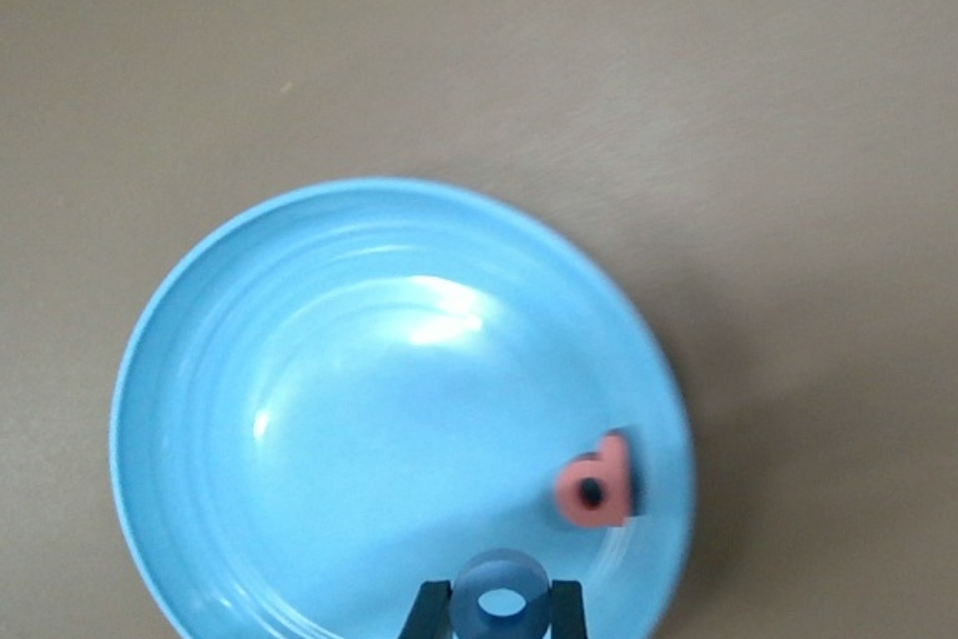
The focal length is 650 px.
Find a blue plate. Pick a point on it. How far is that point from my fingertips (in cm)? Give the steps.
Where the fingertips would meet: at (498, 618), depth ≈ 16.4 cm
Blue plate: at (364, 379), depth ≈ 22.8 cm
Ahead = object depth - fingertip depth = 22.8 - 16.4 = 6.4 cm
Right of the fingertips ≈ -5.1 cm
Down from the fingertips ≈ -6.0 cm
Total distance = √(ahead² + right² + down²) = √(6.4² + (-5.1)² + (-6.0)²) = 10.1 cm
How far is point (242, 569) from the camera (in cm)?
23.9
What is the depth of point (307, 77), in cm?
21.7
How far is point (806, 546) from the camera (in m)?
0.23
